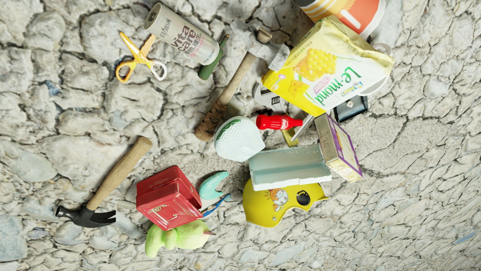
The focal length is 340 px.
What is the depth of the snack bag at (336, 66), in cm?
69.2
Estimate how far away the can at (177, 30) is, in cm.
63.1
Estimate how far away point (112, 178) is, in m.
0.817
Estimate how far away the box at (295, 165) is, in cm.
88.8
